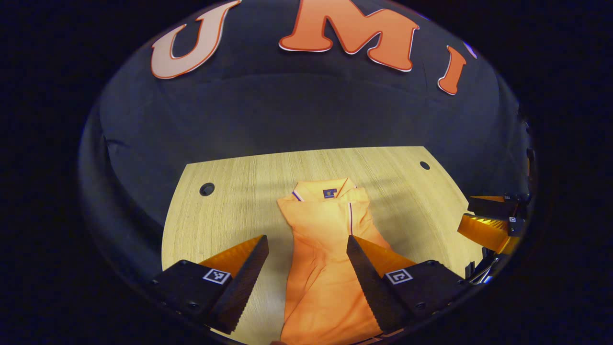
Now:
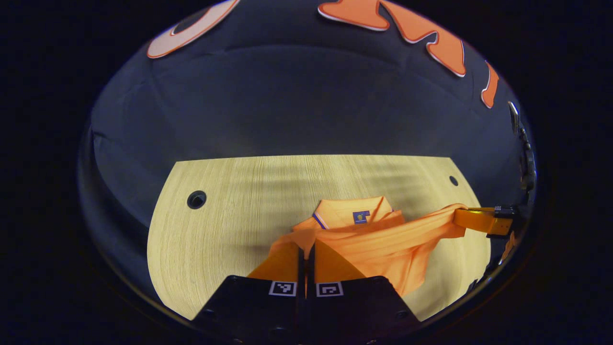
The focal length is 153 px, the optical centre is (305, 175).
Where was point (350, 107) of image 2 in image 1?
[315, 113]
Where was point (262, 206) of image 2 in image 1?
[256, 190]
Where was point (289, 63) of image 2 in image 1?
[267, 88]
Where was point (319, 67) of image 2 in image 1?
[287, 89]
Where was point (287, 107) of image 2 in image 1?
[269, 118]
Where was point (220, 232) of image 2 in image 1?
[225, 210]
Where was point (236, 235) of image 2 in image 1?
[237, 210]
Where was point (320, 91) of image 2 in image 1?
[290, 105]
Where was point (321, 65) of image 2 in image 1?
[288, 87]
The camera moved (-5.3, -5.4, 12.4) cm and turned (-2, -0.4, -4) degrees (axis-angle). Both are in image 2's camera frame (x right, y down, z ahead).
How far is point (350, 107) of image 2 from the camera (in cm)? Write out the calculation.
Same point in image 1: (315, 113)
Lens distortion: too large to triangulate
Estimated depth ≈ 29.5 cm
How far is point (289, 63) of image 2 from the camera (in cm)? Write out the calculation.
Same point in image 1: (267, 88)
Lens distortion: too large to triangulate
Estimated depth ≈ 19.9 cm
